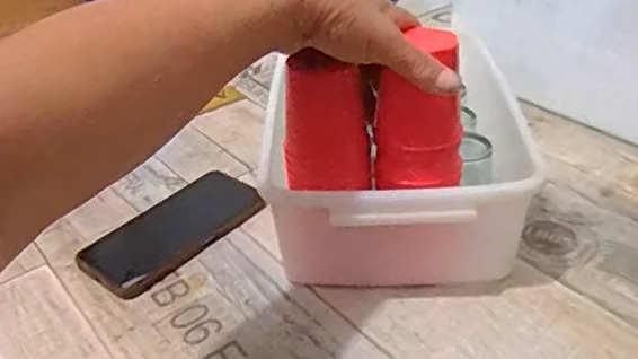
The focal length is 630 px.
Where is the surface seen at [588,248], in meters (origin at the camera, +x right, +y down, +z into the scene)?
(0.225, 0.058, 0.525)

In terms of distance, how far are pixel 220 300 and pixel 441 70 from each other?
249 millimetres

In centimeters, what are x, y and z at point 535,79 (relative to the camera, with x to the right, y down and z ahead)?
(25.3, -11.6, 73.6)

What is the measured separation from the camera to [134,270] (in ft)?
1.736

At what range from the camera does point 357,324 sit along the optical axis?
0.471 m

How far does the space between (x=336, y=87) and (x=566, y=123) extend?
377 millimetres

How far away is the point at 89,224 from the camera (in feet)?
1.952

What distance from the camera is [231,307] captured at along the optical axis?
1.618ft

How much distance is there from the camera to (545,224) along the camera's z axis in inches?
21.87

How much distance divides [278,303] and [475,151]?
0.677 ft

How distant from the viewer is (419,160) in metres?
0.452

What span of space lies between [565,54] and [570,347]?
1.212ft

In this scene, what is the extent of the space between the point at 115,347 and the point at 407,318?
0.218m

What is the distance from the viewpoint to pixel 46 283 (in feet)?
1.734

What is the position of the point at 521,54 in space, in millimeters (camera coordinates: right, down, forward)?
(236, -145, 736)

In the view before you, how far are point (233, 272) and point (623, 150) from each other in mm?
422

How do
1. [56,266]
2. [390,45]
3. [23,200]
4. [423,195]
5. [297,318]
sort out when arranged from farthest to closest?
[56,266], [297,318], [423,195], [390,45], [23,200]

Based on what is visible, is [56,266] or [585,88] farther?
[585,88]

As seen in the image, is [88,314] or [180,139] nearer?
[88,314]

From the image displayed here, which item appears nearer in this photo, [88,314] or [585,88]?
[88,314]

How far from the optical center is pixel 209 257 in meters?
0.542

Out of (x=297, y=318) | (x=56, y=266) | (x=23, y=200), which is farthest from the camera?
(x=56, y=266)

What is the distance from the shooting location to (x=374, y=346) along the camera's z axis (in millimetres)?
454
